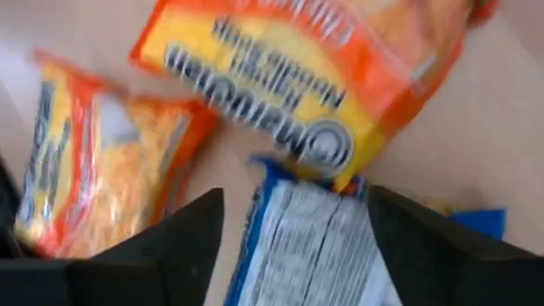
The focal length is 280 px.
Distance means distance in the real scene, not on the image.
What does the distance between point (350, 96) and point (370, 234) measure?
0.057m

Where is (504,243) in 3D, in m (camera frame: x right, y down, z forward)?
(0.053, 0.020, 0.063)

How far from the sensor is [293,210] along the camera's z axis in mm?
122

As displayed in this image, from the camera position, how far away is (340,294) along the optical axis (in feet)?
0.385

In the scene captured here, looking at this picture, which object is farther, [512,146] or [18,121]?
[18,121]

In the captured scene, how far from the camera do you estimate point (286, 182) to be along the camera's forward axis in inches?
4.89

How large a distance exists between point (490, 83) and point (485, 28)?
0.078 feet

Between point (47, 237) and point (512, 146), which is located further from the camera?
point (47, 237)

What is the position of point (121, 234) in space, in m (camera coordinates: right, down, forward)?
(-0.083, 0.045, 0.153)

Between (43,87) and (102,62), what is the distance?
0.041 metres

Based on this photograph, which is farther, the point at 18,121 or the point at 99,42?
the point at 18,121

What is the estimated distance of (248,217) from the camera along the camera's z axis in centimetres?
13.3

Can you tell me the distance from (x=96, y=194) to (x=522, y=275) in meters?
0.176

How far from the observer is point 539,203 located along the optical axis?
0.123 metres

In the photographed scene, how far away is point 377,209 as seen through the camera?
98 millimetres

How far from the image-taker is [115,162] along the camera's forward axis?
5.79 inches

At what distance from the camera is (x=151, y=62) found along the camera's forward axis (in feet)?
0.466

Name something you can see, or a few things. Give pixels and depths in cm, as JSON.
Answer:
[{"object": "blue packet", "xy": [310, 244], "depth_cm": 12.1}]
